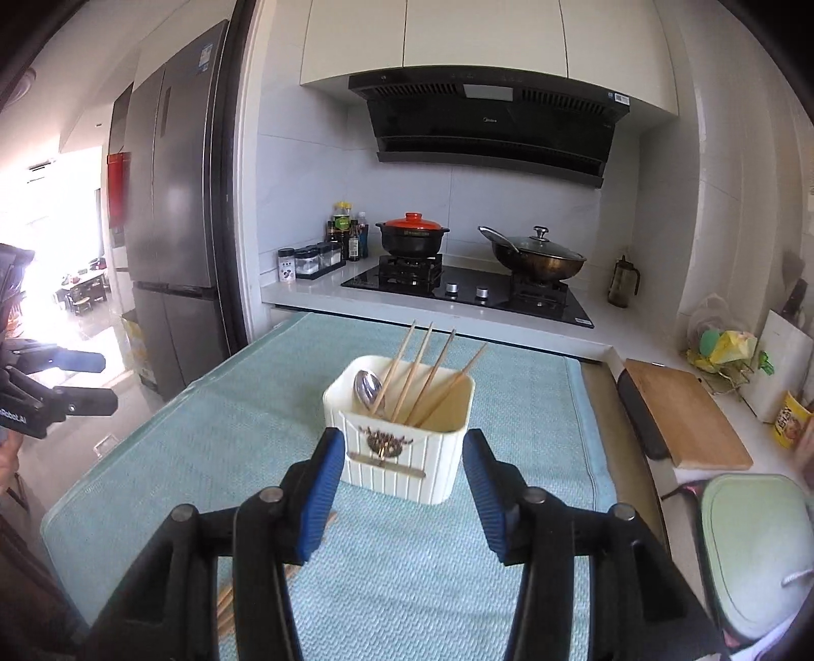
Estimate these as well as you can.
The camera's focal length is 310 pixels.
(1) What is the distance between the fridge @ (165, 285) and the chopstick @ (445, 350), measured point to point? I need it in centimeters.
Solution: 119.4 centimeters
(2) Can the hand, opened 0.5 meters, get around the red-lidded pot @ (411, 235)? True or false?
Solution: True
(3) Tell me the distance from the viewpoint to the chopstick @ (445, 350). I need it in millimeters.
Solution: The depth is 681 millimeters.
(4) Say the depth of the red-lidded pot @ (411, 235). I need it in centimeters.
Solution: Close to 94.9 centimeters.
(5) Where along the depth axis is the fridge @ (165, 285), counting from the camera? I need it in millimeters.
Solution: About 1033 millimeters from the camera.
